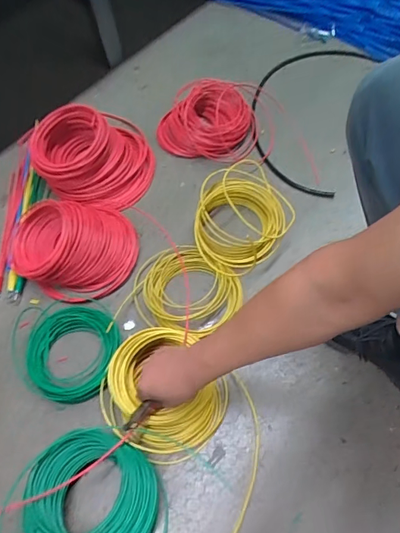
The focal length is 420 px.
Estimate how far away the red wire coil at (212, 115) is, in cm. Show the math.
Edges: (156, 130), (255, 129)
Real size ≈ 24.2 cm
Apparent size = √((255 − 156)² + (130 − 129)²) = 99 px
Depth = focal length × real size ÷ apparent size = 420 × 24.2 ÷ 99 = 102.7 cm
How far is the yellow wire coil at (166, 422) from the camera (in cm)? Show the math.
Edges: (100, 392), (228, 392)
Real size ≈ 22.4 cm
Apparent size = 228 − 100 = 128 px
Depth = focal length × real size ÷ apparent size = 420 × 22.4 ÷ 128 = 73.5 cm
